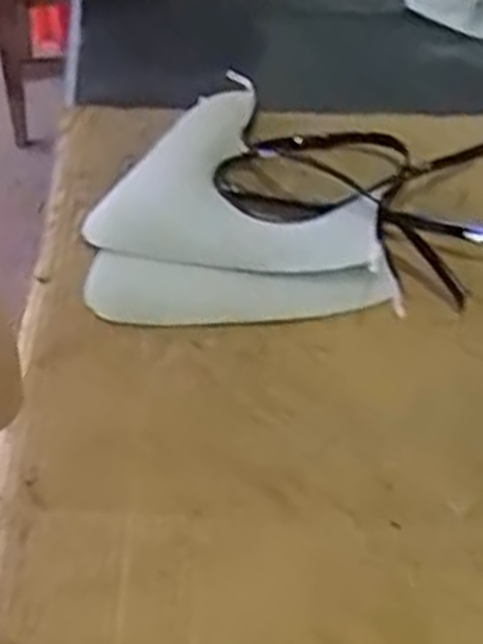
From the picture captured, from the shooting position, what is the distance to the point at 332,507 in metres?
0.40

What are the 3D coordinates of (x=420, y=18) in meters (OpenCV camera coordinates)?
(0.136, -0.229, 0.730)

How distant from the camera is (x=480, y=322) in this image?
49.7 centimetres

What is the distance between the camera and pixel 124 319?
1.610 feet

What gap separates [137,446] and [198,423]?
0.106 ft

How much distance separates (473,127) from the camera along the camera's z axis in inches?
24.36

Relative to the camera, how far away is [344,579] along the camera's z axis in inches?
14.93

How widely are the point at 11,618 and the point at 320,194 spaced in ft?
1.06

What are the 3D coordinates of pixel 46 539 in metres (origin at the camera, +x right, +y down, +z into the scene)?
(-0.087, 0.097, 0.388)

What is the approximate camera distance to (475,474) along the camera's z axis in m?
0.42

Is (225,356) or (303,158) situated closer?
(225,356)

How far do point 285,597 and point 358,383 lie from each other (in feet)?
0.43

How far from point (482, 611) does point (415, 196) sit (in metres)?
0.30

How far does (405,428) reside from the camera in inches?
17.37

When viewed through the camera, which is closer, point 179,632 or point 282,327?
point 179,632

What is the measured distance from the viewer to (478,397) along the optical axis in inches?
18.13

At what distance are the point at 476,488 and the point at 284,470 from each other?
89 mm

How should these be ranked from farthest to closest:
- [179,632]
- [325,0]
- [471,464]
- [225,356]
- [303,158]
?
[325,0]
[303,158]
[225,356]
[471,464]
[179,632]

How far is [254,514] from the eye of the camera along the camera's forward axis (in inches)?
15.78

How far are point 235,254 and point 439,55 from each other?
0.978 ft

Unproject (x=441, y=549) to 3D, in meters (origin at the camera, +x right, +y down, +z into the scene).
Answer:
(0.088, 0.101, 0.395)

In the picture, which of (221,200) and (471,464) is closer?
(471,464)

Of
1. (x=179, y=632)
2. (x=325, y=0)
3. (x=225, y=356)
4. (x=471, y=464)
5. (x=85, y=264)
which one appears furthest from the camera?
(x=325, y=0)
